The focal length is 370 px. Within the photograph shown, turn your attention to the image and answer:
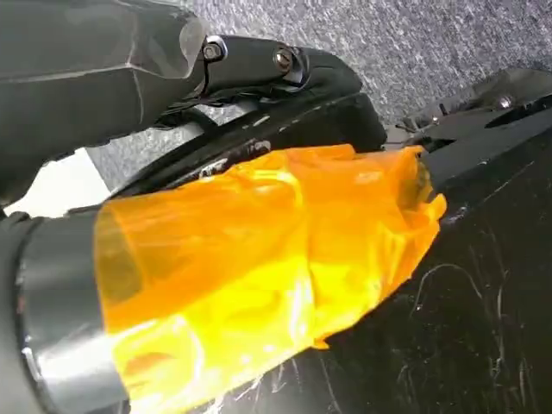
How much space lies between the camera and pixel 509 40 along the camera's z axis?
135 mm

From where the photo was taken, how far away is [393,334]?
0.129 ft

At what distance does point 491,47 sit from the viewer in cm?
13.9

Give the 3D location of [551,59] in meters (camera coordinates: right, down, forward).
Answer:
(0.095, -0.051, 0.131)

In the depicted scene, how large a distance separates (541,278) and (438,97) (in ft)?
0.41

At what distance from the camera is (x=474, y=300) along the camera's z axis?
4.3 centimetres

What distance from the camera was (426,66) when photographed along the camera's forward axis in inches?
5.98

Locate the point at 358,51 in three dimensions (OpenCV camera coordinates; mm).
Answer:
(35, -68, 163)

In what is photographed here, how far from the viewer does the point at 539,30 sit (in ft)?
0.43

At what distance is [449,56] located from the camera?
147 millimetres

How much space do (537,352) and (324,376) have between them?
0.091 ft

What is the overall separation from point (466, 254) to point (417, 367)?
0.01 m

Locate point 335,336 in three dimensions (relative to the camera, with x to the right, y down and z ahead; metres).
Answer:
(0.006, 0.013, 0.038)

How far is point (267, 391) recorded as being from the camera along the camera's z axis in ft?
0.12

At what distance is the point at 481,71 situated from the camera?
14.3 cm

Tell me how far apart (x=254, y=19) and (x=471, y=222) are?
166mm
